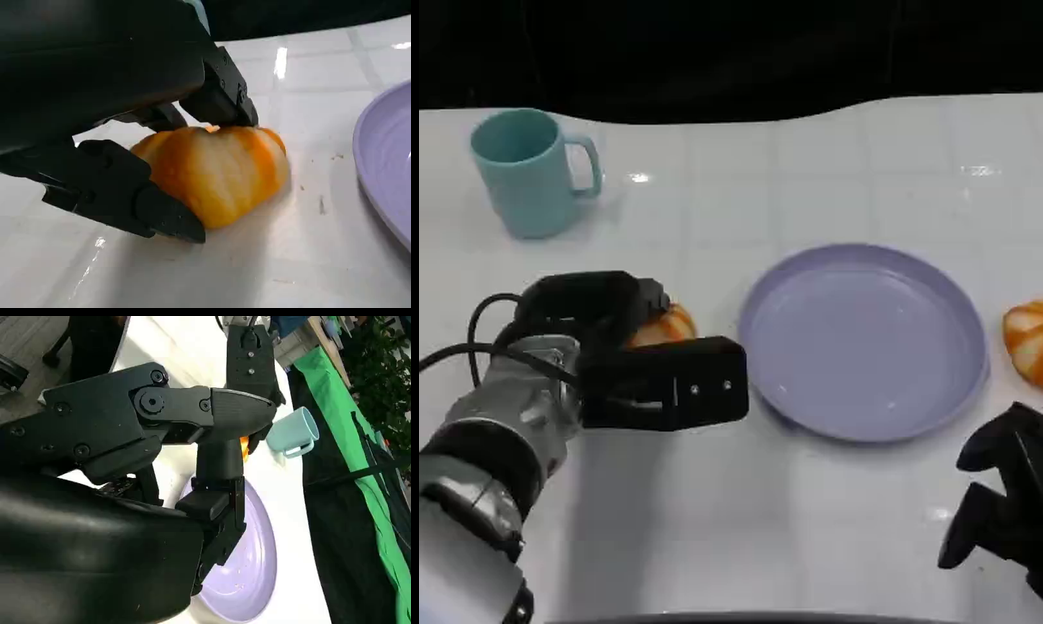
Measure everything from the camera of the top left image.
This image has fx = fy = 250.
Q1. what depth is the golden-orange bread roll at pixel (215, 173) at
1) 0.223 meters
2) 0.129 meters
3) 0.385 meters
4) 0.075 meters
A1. 2

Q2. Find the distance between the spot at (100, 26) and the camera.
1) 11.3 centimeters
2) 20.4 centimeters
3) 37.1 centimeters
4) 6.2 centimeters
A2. 4

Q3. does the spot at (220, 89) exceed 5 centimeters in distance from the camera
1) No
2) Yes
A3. 2

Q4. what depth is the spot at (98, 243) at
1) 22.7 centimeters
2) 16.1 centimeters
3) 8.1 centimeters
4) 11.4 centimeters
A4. 2

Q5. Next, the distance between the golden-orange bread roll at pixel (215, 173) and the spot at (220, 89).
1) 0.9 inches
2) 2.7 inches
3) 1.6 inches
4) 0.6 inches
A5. 3

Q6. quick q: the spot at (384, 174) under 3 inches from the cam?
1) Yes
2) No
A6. 2

